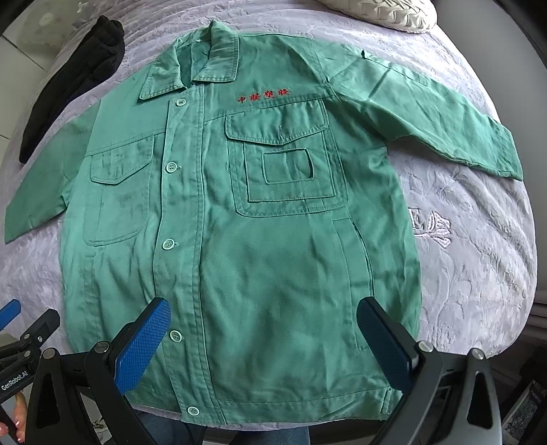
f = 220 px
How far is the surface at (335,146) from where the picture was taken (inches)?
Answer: ~9.4 in.
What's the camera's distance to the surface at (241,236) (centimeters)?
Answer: ~22.2 cm.
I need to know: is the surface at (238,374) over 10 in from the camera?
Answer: Nope.
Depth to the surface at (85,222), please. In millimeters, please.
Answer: ~263 mm.
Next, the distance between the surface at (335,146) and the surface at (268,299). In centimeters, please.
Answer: ~18.2 cm.
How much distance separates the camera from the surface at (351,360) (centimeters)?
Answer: ~17.2 cm.
